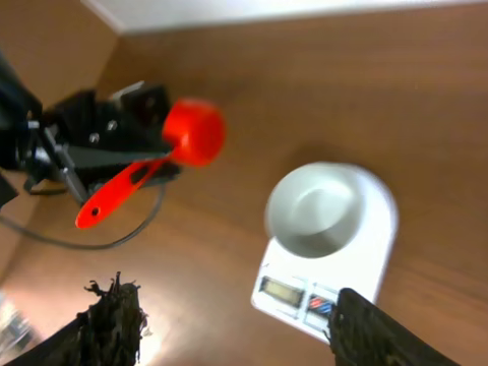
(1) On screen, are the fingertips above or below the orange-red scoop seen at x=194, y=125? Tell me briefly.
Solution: The fingertips appear below the orange-red scoop seen at x=194, y=125 in the image.
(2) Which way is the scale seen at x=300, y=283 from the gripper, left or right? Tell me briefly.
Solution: Right, judging by the image.
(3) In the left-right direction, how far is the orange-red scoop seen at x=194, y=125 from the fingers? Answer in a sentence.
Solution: I'd say 4.0 centimetres to the left.
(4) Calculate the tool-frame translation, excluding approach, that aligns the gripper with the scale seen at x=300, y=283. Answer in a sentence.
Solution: Shift 7.8 centimetres to the right and 23.4 centimetres down.
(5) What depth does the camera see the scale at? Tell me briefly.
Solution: 43.9 centimetres or so.
